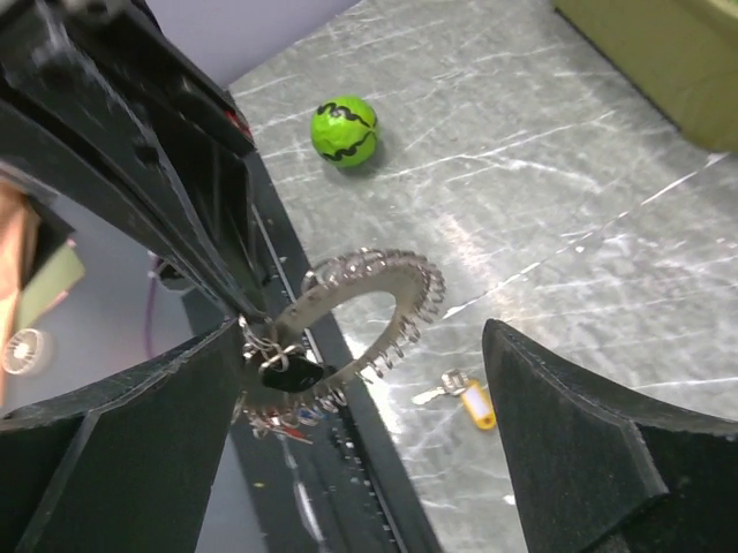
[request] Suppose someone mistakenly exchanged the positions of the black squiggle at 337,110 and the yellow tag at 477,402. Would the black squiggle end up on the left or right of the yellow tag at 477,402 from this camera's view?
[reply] Right.
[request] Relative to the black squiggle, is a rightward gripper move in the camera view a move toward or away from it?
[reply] Away from.
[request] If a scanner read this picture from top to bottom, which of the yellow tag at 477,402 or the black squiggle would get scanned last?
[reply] The yellow tag.
